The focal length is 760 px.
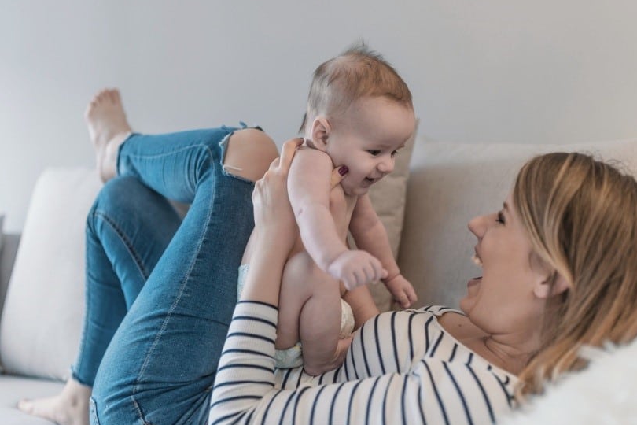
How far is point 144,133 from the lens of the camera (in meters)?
2.42

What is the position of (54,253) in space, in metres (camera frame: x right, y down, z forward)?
(-0.73, 0.11, 2.09)

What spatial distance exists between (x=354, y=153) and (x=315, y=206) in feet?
0.47

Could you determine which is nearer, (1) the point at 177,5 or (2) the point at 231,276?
(2) the point at 231,276

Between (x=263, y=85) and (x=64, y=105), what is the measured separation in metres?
0.77

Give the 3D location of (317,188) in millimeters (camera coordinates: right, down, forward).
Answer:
(-2, -36, 1151)

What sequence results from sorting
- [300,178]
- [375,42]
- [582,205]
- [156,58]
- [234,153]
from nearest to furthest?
[582,205]
[300,178]
[234,153]
[375,42]
[156,58]

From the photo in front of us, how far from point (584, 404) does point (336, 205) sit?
55 centimetres

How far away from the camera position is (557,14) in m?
1.82

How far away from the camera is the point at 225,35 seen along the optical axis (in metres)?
2.28

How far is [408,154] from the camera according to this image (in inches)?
64.5

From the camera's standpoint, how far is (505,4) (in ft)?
6.16

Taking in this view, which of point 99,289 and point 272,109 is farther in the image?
point 272,109

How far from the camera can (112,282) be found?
5.47 feet

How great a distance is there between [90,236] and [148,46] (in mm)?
959

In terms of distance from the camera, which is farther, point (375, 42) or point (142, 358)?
point (375, 42)

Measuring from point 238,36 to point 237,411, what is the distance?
149cm

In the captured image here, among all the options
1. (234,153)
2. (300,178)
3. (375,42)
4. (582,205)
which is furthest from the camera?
(375,42)

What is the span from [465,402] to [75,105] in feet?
6.59

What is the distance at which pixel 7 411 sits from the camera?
5.60ft

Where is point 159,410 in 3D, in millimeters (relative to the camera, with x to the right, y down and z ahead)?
(-255, 316, 1206)

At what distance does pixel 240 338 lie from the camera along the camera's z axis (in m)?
1.05

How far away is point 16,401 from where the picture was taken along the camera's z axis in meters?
1.81
